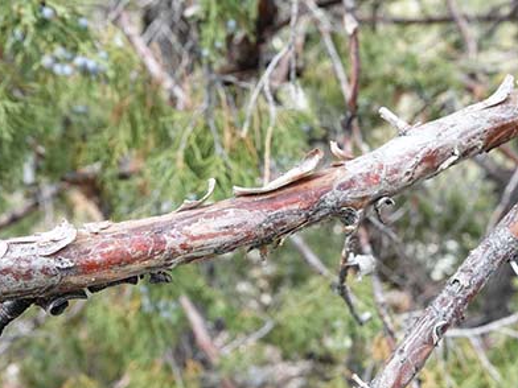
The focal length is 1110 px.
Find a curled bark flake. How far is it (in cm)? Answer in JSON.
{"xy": [287, 176], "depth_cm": 53.1}
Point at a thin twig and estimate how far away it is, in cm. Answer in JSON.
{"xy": [508, 320], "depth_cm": 87.6}
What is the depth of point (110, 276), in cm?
50.6
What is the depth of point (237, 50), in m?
0.947
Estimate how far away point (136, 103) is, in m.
0.879
